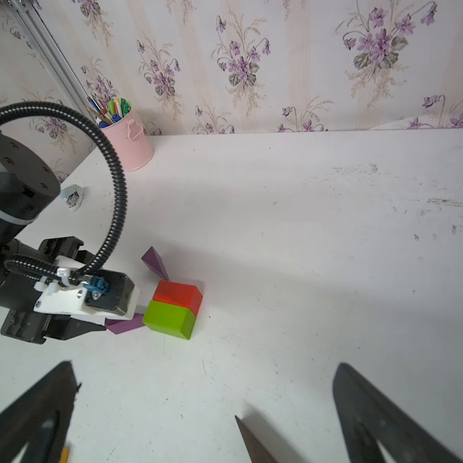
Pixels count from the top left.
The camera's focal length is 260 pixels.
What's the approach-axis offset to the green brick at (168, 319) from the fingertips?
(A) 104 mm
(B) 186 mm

(B)

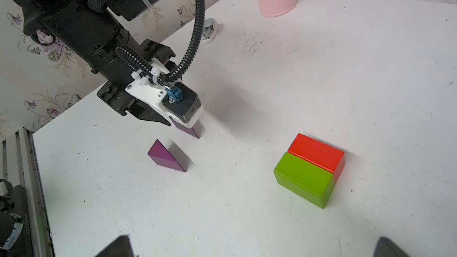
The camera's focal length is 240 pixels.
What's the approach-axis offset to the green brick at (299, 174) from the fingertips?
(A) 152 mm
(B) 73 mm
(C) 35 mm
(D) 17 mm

(A)

